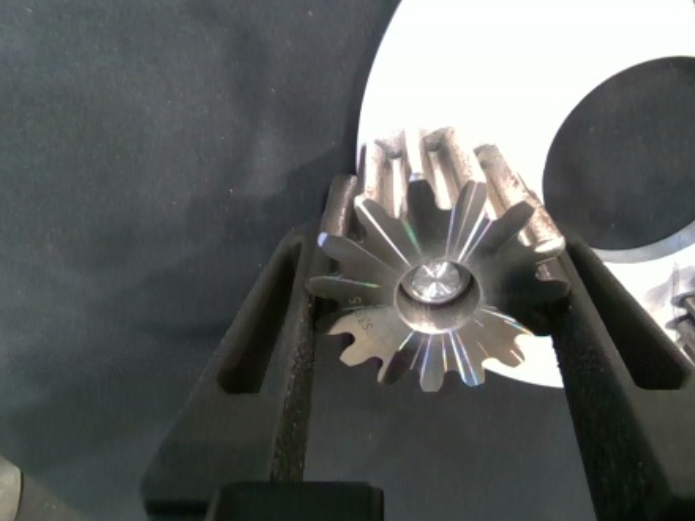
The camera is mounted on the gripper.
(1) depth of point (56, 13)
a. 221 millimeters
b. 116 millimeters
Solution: b
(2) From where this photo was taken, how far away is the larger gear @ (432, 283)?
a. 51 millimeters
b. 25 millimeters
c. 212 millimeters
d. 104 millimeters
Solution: d
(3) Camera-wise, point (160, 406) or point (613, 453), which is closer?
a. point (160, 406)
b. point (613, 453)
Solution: b
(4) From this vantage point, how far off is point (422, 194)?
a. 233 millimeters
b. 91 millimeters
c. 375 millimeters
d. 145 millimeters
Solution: b
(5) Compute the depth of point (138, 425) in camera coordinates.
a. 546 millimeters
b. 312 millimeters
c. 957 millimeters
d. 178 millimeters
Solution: d
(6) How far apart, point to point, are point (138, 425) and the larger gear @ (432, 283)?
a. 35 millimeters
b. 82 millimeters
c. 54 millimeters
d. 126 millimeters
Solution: d
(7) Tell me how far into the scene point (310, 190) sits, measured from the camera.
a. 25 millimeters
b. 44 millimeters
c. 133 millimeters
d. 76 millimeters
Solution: c
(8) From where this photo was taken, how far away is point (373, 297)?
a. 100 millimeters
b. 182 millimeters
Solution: a
